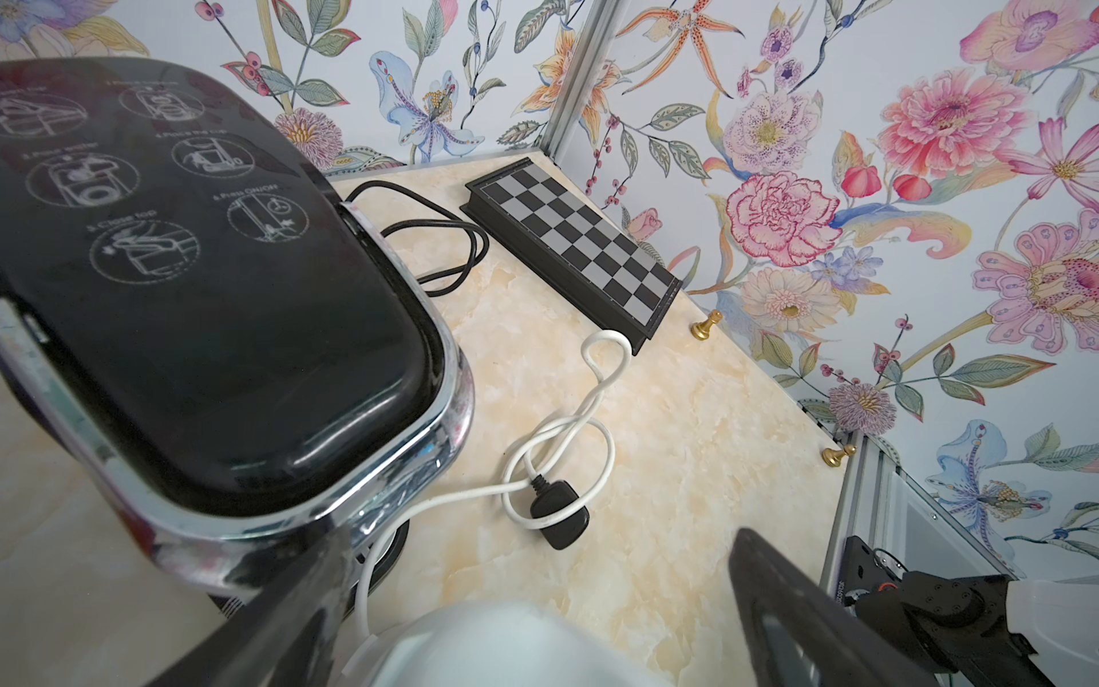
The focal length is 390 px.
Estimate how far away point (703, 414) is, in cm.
50.4
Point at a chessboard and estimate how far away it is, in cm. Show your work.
Location: (589, 261)
Edge pixels: (487, 176), (661, 320)
Size in pixels = sqrt((661 - 487)^2 + (320 - 176)^2) = 226 px
Physical size ≈ 31.2 cm
Distance from the camera = focal length * physical size / size in pixels = 390 * 31.2 / 226 = 53.8 cm
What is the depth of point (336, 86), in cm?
44.5
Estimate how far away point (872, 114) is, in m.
0.490
